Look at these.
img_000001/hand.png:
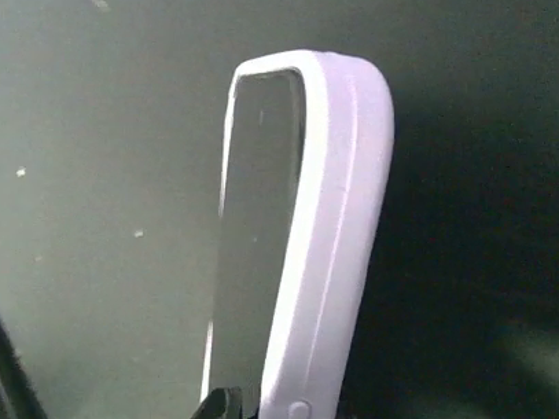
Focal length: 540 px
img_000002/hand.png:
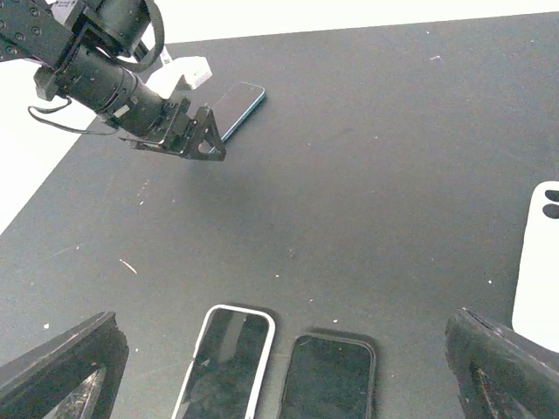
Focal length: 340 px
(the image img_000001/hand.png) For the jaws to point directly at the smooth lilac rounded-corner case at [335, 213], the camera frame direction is up.
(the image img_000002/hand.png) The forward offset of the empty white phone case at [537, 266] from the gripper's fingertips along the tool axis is 0.16 m.
